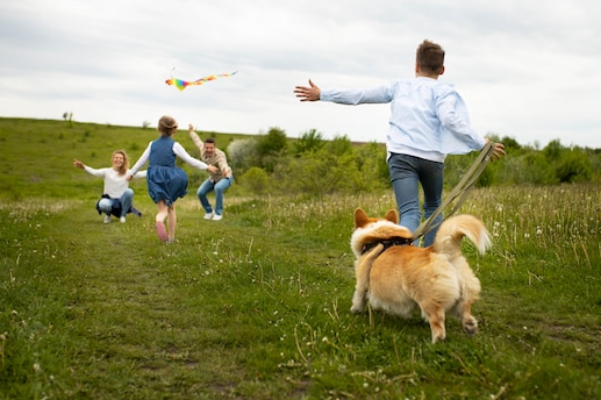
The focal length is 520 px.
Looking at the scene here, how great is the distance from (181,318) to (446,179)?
22162 mm

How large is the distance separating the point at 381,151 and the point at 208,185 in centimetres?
1099

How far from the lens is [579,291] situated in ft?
19.1

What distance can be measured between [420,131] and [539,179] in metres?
20.7

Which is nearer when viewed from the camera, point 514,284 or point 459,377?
point 459,377

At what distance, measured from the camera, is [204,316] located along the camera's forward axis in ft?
18.0

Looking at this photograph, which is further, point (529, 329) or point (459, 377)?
point (529, 329)

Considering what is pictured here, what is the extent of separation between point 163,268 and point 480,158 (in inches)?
189

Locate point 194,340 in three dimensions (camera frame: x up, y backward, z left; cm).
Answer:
(-128, -482, 97)

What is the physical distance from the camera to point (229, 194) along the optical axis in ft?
104

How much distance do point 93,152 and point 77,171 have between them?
338cm

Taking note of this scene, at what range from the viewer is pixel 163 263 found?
8.05 metres

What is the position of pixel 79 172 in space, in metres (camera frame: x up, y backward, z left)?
(1.99, -37.92, 15.92)

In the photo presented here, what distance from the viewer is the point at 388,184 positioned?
25.5 meters

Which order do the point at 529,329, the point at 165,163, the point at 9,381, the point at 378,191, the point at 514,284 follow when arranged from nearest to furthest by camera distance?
the point at 9,381, the point at 529,329, the point at 514,284, the point at 165,163, the point at 378,191

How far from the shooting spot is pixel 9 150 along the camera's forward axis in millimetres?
39635

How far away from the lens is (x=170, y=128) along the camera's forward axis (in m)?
9.53

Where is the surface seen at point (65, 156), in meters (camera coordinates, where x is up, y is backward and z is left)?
(3.41, -40.86, 18.23)

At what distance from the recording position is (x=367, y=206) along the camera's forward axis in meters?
12.6

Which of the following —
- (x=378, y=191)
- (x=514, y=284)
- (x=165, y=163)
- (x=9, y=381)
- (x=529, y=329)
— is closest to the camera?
(x=9, y=381)

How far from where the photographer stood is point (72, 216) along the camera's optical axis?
15.4 meters

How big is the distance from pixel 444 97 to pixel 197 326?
139 inches

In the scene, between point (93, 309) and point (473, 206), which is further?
point (473, 206)
